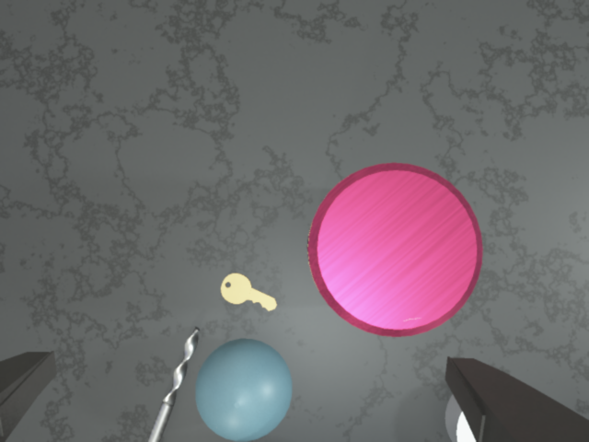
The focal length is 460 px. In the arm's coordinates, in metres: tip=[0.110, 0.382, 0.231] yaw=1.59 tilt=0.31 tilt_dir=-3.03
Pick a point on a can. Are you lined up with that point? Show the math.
Can: at (395, 250)
Where the gripper would land: (284, 290)
Error right in the picture ≈ 0.051 m
Error up in the picture ≈ 0.028 m
Picture right, in the arm's axes = (cos(yaw), sin(yaw)) = (cos(1.59), sin(1.59)) = (-0.019, 1.000)
Picture up, in the arm's axes = (-sin(yaw), cos(yaw)) = (-1.000, -0.019)
Move = error right × picture right + error up × picture up = 0.051 × (-0.019, 1.000) + 0.028 × (-1.000, -0.019) = (-0.029, 0.050) m
New position = tip + move = (0.110, 0.382) + (-0.029, 0.050) = (0.081, 0.432) m
Distance to move = √((-0.029)² + 0.050²) = 0.058 m
Lined up (within 0.02 m)? 0.058 ≥ 0.02, so no
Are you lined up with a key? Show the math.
Key: at (245, 292)
Where the gripper would land: (284, 290)
Error right in the picture ≈ -0.026 m
Error up in the picture ≈ -0.002 m
Picture right, in the arm's axes = (cos(yaw), sin(yaw)) = (cos(1.59), sin(1.59)) = (-0.019, 1.000)
Picture up, in the arm's axes = (-sin(yaw), cos(yaw)) = (-1.000, -0.019)
Move = error right × picture right + error up × picture up = -0.026 × (-0.019, 1.000) + (-0.002) × (-1.000, -0.019) = (0.002, -0.026) m
New position = tip + move = (0.110, 0.382) + (0.002, -0.026) = (0.112, 0.356) m
Distance to move = √(0.002² + (-0.026)²) = 0.026 m
Lined up (within 0.02 m)? 0.026 ≥ 0.02, so no
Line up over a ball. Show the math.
Ball: at (243, 389)
Where the gripper would land: (284, 290)
Error right in the picture ≈ -0.019 m
Error up in the picture ≈ -0.048 m
Picture right, in the arm's axes = (cos(yaw), sin(yaw)) = (cos(1.59), sin(1.59)) = (-0.019, 1.000)
Picture up, in the arm's axes = (-sin(yaw), cos(yaw)) = (-1.000, -0.019)
Move = error right × picture right + error up × picture up = -0.019 × (-0.019, 1.000) + (-0.048) × (-1.000, -0.019) = (0.048, -0.018) m
New position = tip + move = (0.110, 0.382) + (0.048, -0.018) = (0.158, 0.364) m
Distance to move = √(0.048² + (-0.018)²) = 0.051 m
Lined up before the move (within 0.02 m)? 0.051 ≥ 0.02, so no
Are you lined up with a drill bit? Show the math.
Drill bit: at (171, 395)
Where the gripper would land: (284, 290)
Error right in the picture ≈ -0.071 m
Error up in the picture ≈ -0.068 m
Picture right, in the arm's axes = (cos(yaw), sin(yaw)) = (cos(1.59), sin(1.59)) = (-0.019, 1.000)
Picture up, in the arm's axes = (-sin(yaw), cos(yaw)) = (-1.000, -0.019)
Move = error right × picture right + error up × picture up = -0.071 × (-0.019, 1.000) + (-0.068) × (-1.000, -0.019) = (0.069, -0.070) m
New position = tip + move = (0.110, 0.382) + (0.069, -0.070) = (0.179, 0.312) m
Distance to move = √(0.069² + (-0.070)²) = 0.098 m
Lined up (within 0.02 m)? 0.098 ≥ 0.02, so no
